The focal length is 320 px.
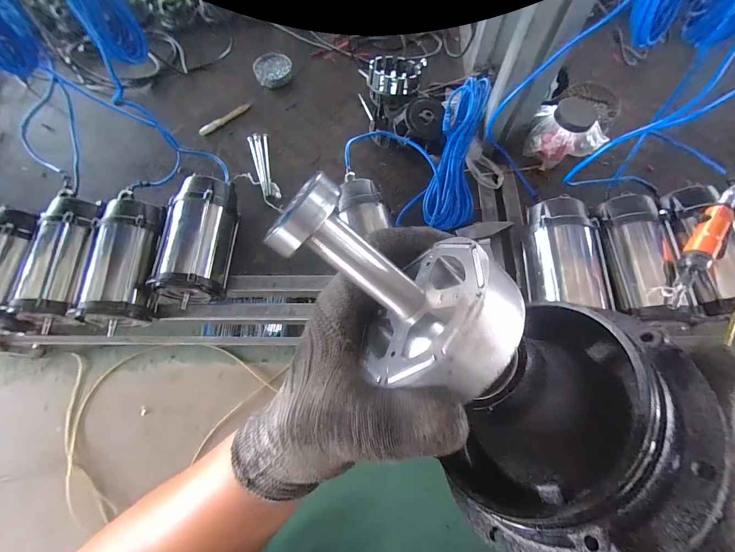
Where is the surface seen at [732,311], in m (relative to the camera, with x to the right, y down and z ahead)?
(0.607, 0.059, 0.536)

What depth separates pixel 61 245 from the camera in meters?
0.66

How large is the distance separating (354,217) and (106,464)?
148.7 cm

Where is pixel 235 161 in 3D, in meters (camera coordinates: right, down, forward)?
(-0.340, -0.295, 0.832)

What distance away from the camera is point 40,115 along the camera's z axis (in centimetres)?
90.1

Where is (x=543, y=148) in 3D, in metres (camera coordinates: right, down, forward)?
(0.414, -0.299, 0.757)

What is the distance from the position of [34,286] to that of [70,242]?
0.10 meters

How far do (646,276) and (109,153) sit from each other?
47.41 inches

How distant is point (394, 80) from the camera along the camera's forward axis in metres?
0.79

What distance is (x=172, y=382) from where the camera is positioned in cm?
143.8

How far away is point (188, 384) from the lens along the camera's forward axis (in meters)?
1.48

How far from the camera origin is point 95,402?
1371 mm

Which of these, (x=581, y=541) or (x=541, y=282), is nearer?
(x=581, y=541)

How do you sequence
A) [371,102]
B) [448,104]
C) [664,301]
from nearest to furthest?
1. [664,301]
2. [448,104]
3. [371,102]

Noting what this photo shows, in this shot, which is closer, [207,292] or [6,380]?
[207,292]

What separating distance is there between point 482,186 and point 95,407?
172.2 cm

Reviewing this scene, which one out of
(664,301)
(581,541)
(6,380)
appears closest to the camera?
(581,541)

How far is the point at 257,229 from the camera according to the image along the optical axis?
76.1 centimetres

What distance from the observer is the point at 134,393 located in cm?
137.8

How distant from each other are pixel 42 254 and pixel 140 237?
19.1 cm

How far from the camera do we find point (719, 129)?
81.1cm

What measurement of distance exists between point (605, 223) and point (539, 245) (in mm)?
130

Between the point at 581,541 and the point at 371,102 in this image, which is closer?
the point at 581,541
